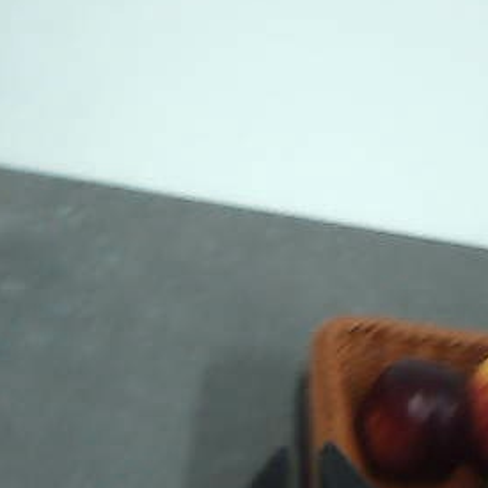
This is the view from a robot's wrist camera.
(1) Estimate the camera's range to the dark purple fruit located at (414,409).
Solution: Approx. 41.9 centimeters.
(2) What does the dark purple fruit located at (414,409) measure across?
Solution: Approx. 5.8 centimeters.
